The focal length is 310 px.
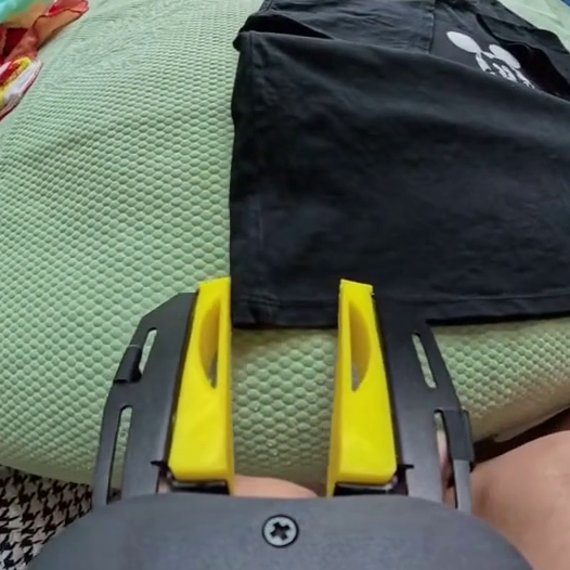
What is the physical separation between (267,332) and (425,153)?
0.190 meters

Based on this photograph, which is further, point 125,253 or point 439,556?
point 125,253

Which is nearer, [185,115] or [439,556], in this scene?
[439,556]

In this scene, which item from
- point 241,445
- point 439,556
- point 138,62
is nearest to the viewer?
point 439,556

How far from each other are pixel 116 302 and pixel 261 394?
4.21 inches

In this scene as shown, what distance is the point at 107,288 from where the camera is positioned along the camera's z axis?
179mm

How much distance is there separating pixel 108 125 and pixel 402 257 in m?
0.252

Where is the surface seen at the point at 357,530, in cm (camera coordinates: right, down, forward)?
(1.4, 4.9, 4.8)

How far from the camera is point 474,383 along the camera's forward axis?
158 mm

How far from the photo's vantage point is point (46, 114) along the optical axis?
8.68 inches

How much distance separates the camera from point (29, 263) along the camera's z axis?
18.4cm

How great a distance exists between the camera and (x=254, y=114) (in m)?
0.218

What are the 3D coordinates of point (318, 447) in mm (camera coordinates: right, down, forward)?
(18, 90, 155)

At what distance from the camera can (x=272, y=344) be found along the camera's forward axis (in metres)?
0.168

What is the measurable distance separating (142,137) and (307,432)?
0.772 feet

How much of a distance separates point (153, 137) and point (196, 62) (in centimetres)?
9.3

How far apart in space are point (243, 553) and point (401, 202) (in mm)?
224

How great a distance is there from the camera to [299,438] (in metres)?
0.155

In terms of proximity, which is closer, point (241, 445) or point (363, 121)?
point (241, 445)

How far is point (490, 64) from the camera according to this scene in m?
0.258

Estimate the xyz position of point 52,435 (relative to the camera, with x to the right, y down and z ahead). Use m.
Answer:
(-0.160, 0.100, 0.157)

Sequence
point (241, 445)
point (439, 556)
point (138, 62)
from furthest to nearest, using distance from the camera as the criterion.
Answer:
point (138, 62) → point (241, 445) → point (439, 556)

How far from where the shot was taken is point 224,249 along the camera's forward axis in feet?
0.609
